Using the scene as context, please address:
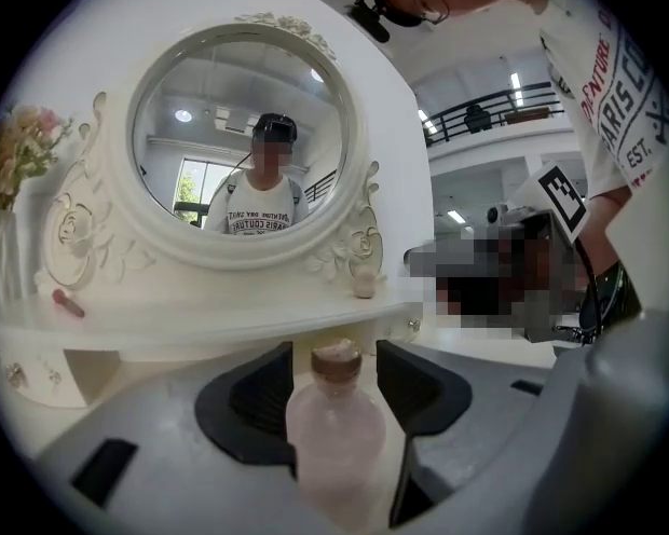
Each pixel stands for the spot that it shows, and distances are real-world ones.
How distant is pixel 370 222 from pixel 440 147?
9.528 feet

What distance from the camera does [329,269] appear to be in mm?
320

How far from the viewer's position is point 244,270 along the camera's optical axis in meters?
0.222

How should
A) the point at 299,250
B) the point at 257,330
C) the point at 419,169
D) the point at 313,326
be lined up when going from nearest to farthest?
the point at 257,330, the point at 313,326, the point at 299,250, the point at 419,169

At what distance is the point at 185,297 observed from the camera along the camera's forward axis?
0.175 metres

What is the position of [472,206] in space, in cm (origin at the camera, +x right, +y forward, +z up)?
(336.8, 313.9, 148.4)

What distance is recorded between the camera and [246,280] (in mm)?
225

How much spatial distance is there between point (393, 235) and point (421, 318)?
0.249m

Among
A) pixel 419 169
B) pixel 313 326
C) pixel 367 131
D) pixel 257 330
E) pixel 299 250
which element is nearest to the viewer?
pixel 257 330

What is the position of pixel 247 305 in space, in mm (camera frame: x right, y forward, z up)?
(-130, 226, -58)

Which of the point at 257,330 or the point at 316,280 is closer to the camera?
the point at 257,330

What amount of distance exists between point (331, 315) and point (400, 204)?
0.440 meters

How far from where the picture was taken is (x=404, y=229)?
0.493 m

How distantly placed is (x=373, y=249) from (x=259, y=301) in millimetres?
273

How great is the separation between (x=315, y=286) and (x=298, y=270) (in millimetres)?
48

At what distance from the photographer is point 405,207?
0.499 meters

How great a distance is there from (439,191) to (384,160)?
3434mm

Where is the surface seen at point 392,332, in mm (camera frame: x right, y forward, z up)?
(102, 269, -116)

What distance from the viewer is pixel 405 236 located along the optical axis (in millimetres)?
501

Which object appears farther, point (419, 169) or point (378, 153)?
point (419, 169)

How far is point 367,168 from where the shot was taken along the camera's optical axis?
1.174 feet

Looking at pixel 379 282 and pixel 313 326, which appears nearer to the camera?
pixel 313 326

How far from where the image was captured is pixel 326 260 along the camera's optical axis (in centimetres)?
31.5
